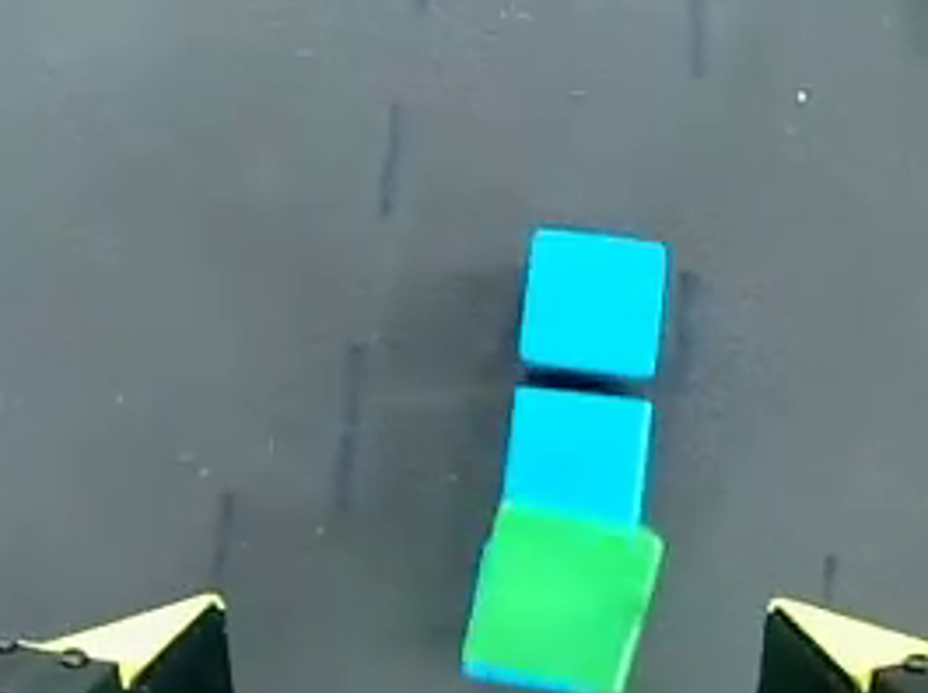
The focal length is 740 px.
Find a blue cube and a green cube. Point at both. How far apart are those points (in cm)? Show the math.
Blue cube: pixel (593, 292), depth ≈ 16.0 cm
Green cube: pixel (565, 586), depth ≈ 12.4 cm
Difference across the image ≈ 5.4 cm
Depth difference = 16.0 - 12.4 = 3.6 cm
Straight-line distance = √(difference across the image² + depth difference²) = √(5.4² + 3.6²) = 6.5 cm
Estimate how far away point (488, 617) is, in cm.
12.4
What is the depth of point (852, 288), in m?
0.18
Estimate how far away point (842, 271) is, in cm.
18.5
